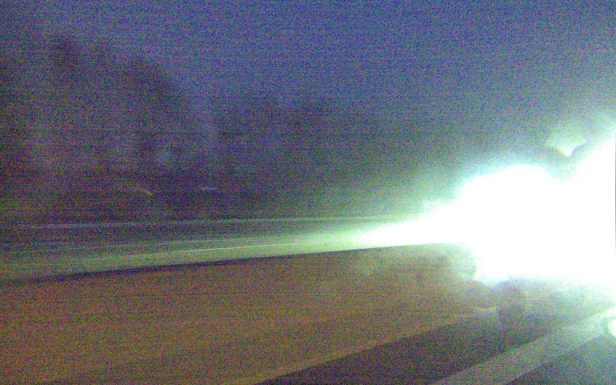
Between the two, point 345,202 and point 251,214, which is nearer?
point 251,214

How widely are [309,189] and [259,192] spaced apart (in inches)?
332

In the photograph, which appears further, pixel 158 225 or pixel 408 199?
pixel 408 199

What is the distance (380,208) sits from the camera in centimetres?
4372

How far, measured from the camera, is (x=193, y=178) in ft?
118

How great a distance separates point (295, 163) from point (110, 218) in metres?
22.1

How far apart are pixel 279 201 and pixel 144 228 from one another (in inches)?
606

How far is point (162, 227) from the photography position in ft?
87.0

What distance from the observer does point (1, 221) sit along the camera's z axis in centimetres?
2335

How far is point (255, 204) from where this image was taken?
34.7 metres

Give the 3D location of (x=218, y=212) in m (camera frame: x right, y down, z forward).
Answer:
(-9.26, 1.76, 31.89)

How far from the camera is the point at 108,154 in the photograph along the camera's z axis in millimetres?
31717

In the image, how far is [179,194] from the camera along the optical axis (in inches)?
1282

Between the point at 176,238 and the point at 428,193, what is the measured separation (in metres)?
46.3

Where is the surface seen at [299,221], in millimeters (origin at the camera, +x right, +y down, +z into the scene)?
(-1158, 2679, 33248)

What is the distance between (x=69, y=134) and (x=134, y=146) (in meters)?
7.87

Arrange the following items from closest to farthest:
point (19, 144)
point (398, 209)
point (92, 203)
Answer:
point (92, 203)
point (19, 144)
point (398, 209)

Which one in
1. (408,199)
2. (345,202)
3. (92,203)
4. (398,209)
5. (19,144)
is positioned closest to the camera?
(92,203)

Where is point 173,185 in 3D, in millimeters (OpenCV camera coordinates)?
(-14517, -913, 33586)

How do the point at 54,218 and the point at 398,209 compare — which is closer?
the point at 54,218

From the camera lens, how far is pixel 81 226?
2365 centimetres

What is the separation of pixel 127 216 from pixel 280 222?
1367cm

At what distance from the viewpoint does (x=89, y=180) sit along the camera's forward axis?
99.6 feet
